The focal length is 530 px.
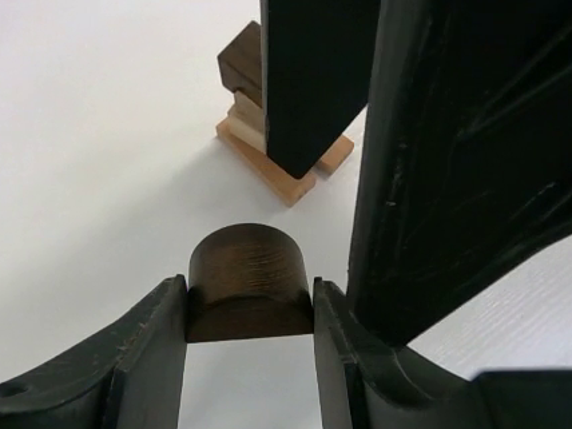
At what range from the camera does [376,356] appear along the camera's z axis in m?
0.09

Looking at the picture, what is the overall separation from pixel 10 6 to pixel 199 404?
1.081 feet

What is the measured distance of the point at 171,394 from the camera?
124 millimetres

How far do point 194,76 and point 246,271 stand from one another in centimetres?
27.9

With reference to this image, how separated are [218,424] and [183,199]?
14.6 cm

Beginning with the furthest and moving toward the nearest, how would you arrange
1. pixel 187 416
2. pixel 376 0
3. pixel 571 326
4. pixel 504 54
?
pixel 571 326
pixel 187 416
pixel 376 0
pixel 504 54

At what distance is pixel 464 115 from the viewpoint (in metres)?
0.06

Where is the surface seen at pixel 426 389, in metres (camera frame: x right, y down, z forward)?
(0.019, 0.024, 0.071)

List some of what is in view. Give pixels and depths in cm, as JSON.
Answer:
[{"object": "white tabletop", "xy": [16, 147], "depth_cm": 36.4}, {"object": "tower", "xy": [294, 174], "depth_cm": 15.3}]

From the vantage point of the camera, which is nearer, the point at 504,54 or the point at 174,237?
the point at 504,54

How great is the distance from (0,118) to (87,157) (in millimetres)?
72

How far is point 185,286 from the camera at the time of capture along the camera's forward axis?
0.488ft

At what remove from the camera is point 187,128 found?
1.214 ft

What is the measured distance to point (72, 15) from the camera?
396 mm

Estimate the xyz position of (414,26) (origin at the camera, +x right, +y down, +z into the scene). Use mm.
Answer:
(14, -20, 56)

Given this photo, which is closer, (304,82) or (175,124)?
(304,82)

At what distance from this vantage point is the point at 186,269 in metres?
0.34

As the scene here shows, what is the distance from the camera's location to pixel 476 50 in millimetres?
59
